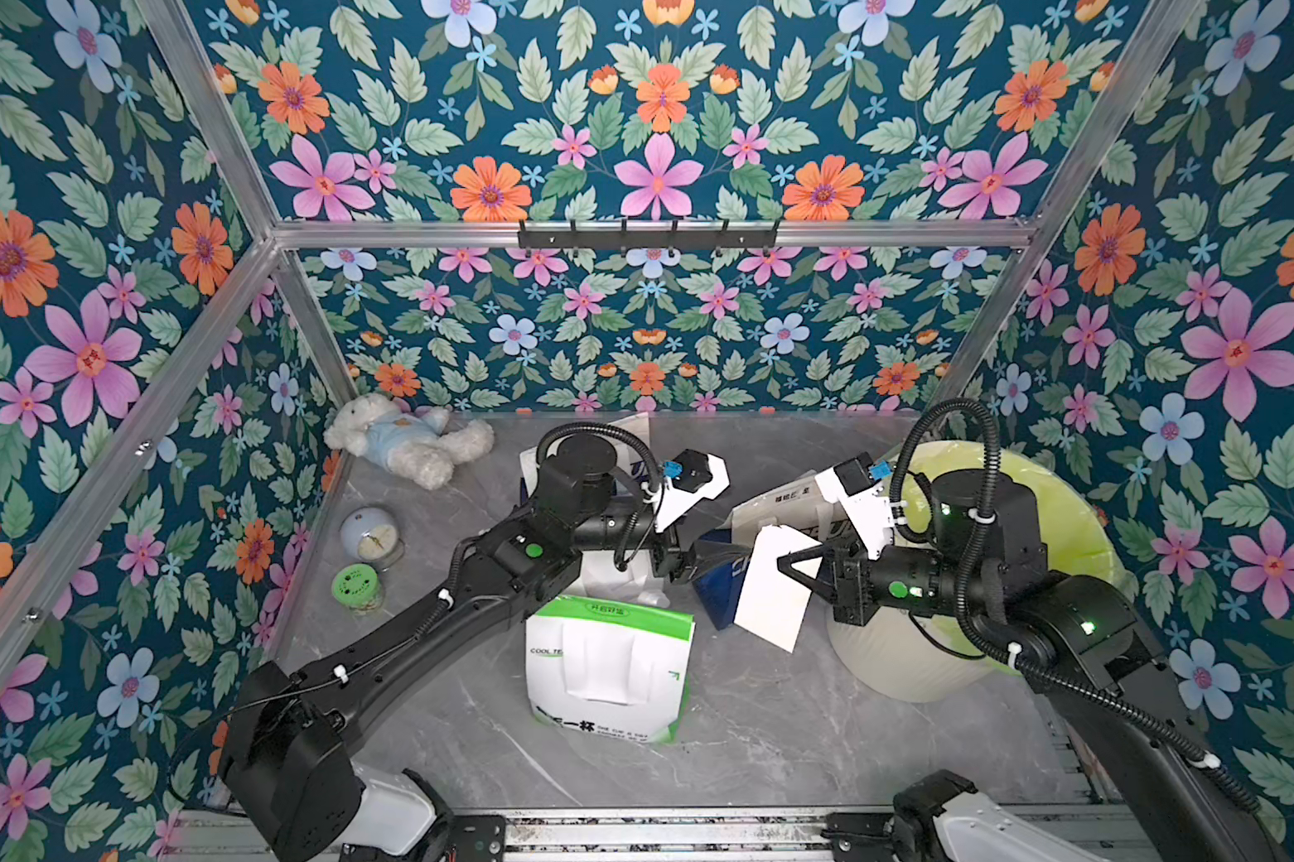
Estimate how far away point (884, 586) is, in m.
0.537
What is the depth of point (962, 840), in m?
0.611
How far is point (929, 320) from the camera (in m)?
1.096
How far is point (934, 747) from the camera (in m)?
0.833
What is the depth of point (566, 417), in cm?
125.8
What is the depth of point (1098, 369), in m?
0.862
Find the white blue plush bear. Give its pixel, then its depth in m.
(411, 444), 1.068 m
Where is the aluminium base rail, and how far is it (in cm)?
(745, 852), 75.7 cm
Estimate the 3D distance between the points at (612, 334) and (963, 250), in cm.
59.8
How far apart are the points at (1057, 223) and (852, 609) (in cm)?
78.0
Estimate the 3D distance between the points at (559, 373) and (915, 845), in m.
0.908
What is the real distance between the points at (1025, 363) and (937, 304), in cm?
17.4
